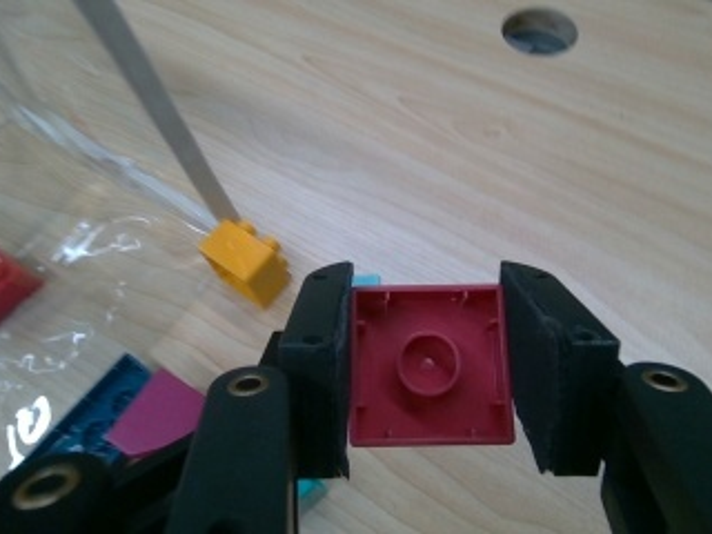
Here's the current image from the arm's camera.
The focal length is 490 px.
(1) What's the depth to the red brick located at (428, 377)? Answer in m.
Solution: It's about 0.092 metres away.
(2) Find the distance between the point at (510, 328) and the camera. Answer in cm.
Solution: The camera is 9.1 centimetres from the point at (510, 328).
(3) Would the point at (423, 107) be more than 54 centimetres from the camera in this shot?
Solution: No
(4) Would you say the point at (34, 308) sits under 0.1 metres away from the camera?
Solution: No
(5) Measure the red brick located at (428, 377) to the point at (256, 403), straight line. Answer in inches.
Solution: The distance is about 1.5 inches.
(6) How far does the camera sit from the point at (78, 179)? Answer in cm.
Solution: Approximately 29.0 centimetres.
